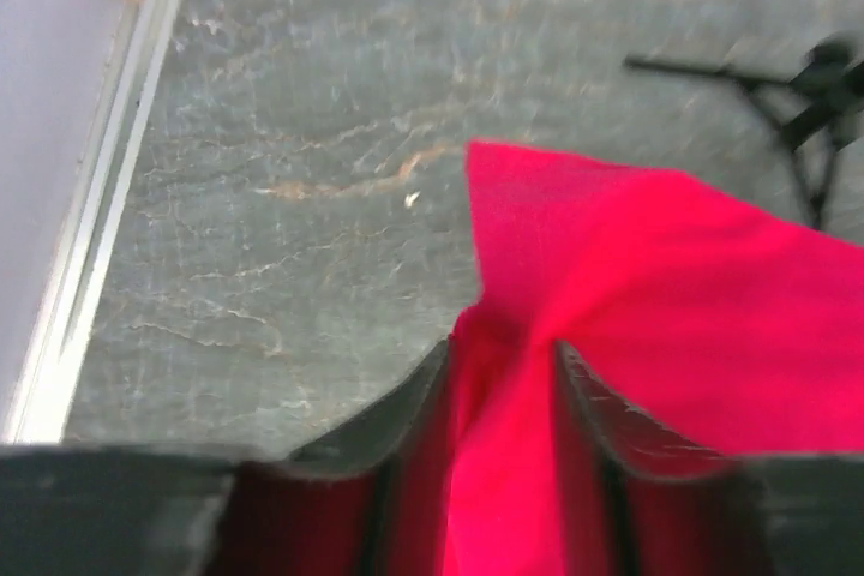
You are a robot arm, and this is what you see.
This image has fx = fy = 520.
- How far does the hand need to go straight ahead to be even with the fabric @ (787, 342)? (Unit: centimetres) A rough figure will do.
- 7 cm
- Should the jaws be shifted right to match up with the fabric? Return a boolean.
- true
